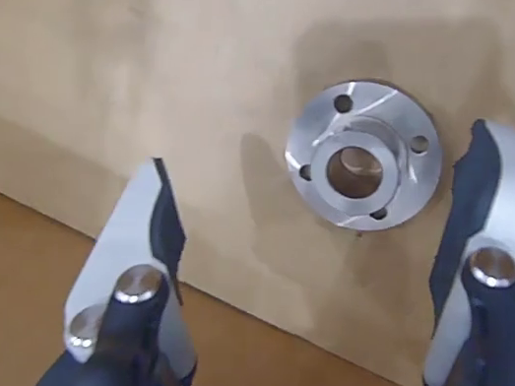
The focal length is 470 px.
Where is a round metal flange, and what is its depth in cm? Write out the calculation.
Location: (362, 165)
Endpoints: (311, 102), (419, 210)
Apparent span = √((419 - 311)² + (210 - 102)²) = 153 px
True span ≈ 5.5 cm
Distance = focal length × true span / apparent span = 470 × 5.5 / 153 = 16.9 cm
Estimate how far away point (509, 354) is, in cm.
7.2
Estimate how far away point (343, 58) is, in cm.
16.8
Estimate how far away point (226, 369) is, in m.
0.19
